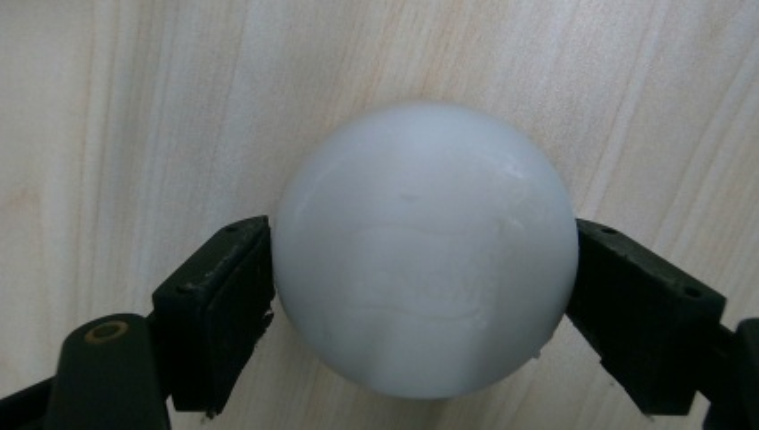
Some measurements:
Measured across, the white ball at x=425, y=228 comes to 57 mm.
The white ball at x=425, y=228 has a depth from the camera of 67 mm.
